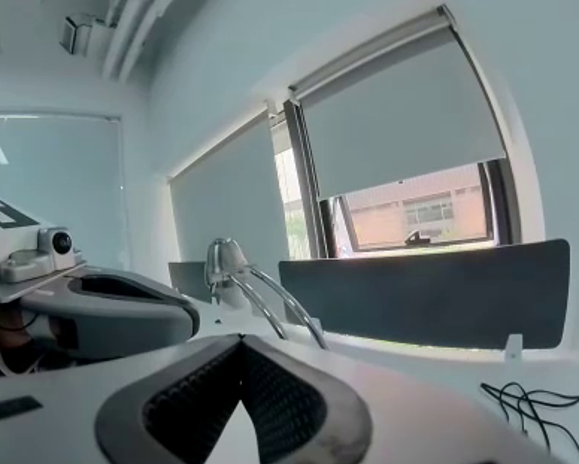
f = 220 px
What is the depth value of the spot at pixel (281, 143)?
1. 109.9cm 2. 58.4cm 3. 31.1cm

1. 109.9cm

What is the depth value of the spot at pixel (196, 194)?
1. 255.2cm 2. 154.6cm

2. 154.6cm

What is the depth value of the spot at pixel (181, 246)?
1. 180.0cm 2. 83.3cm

1. 180.0cm

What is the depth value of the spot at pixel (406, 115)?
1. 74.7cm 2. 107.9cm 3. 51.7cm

1. 74.7cm

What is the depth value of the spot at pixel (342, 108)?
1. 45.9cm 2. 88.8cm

2. 88.8cm

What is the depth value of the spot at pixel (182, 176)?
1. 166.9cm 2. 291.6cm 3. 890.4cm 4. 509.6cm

1. 166.9cm

